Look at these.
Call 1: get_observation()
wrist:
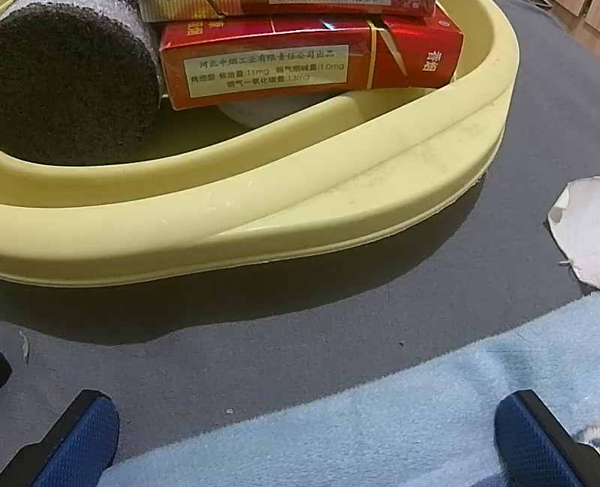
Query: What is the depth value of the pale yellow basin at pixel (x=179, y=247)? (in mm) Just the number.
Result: 111
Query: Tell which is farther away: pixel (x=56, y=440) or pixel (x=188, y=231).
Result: pixel (x=188, y=231)
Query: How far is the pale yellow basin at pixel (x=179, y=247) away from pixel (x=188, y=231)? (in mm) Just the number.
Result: 4
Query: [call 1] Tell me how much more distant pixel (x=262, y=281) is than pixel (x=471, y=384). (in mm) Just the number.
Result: 24
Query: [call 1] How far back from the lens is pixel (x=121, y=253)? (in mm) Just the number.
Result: 108
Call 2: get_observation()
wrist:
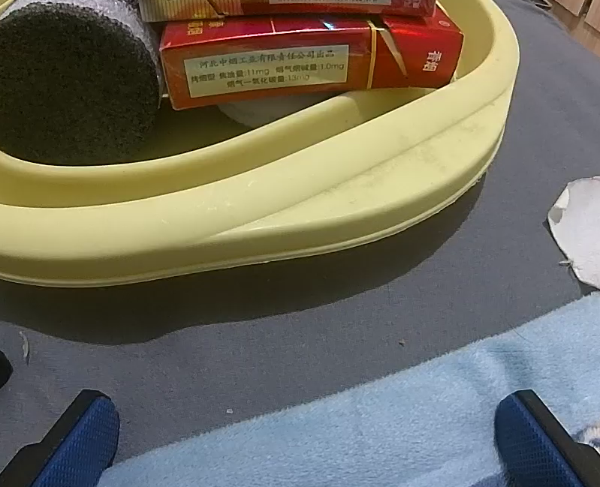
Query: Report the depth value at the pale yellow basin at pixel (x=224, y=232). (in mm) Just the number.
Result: 113
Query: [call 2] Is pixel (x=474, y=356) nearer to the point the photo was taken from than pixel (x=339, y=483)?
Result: No
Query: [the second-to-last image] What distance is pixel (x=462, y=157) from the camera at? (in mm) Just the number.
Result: 135
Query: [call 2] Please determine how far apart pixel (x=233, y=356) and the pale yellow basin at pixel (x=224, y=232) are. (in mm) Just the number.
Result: 44
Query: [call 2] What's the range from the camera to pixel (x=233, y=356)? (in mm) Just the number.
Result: 137
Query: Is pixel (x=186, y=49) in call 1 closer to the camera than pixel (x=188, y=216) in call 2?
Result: No
